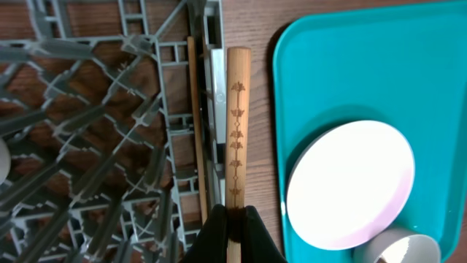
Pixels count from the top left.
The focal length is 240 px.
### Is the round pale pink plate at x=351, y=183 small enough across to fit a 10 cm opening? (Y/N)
N

